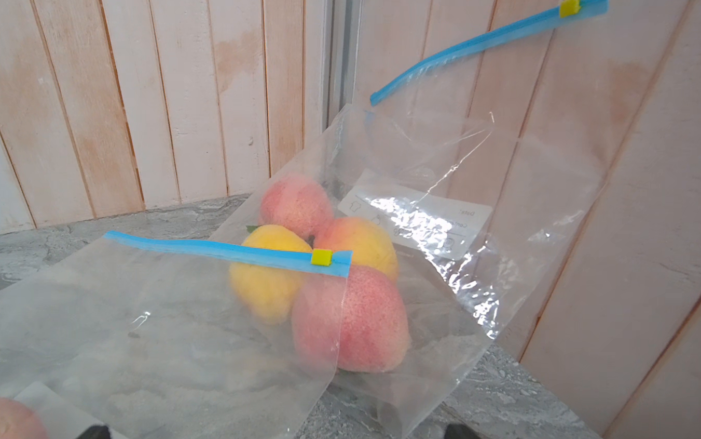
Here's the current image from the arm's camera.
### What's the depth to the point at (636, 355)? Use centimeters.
26.1 centimeters

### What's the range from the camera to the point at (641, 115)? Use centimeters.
24.7 centimeters

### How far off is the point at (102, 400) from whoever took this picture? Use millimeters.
208 millimeters

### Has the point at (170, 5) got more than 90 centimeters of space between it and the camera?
no

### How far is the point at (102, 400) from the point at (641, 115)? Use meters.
0.382 meters

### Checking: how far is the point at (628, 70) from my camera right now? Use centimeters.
24.9 centimeters

